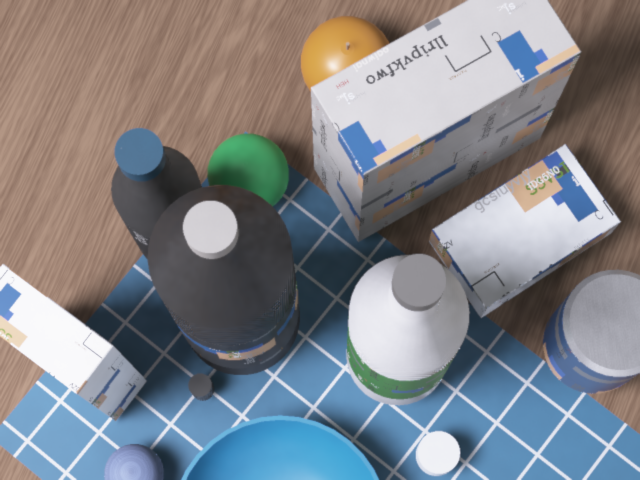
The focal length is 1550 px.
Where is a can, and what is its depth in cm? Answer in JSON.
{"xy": [596, 333], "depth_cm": 105.2}
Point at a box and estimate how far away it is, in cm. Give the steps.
Pixel: (523, 230)
Endpoints: (497, 188), (550, 271)
Size in pixels = sqrt((550 - 497)^2 + (271 - 188)^2) = 98 px
Real size ≈ 7.3 cm
Depth = focal length * real size / size in pixels = 1550 * 7.3 / 98 = 115.5 cm
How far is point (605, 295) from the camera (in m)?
1.057
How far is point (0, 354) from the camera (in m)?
1.163
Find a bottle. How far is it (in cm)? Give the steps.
Pixel: (405, 328)
Endpoints: (348, 326), (466, 332)
Size in pixels = sqrt((466 - 348)^2 + (332 - 326)^2) = 118 px
Real size ≈ 7.5 cm
Depth = focal length * real size / size in pixels = 1550 * 7.5 / 118 = 98.5 cm
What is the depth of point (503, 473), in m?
1.141
